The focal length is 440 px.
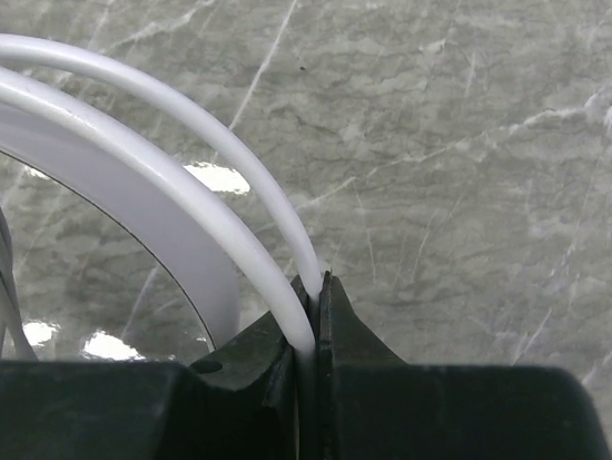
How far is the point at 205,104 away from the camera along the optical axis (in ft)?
0.926

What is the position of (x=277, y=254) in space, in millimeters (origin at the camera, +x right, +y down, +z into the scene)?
(-18, 15, 278)

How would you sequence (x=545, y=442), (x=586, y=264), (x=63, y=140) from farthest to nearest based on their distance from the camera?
(x=586, y=264) > (x=63, y=140) > (x=545, y=442)

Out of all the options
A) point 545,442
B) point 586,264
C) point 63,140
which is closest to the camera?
point 545,442

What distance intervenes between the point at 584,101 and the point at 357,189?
15.9 cm

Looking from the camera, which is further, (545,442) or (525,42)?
(525,42)

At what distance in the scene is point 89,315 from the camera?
11.12 inches

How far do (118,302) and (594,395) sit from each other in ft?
1.016

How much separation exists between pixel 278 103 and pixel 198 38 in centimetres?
6.6

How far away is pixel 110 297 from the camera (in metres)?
0.282

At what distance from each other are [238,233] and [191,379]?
0.049 meters

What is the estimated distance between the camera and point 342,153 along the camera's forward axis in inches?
10.94

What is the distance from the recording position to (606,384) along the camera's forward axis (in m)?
0.267

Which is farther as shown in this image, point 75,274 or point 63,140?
point 75,274

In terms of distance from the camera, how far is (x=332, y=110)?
279 millimetres

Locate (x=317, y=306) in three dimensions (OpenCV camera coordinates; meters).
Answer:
(0.003, 0.021, 0.120)

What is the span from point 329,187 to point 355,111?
0.051m

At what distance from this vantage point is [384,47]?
0.913 ft

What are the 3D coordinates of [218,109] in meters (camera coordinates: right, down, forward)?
(-0.055, -0.077, 0.282)

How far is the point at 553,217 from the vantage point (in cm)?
27.1

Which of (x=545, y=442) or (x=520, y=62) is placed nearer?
(x=545, y=442)

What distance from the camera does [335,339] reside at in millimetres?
90

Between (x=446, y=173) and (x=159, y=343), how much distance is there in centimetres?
21.1
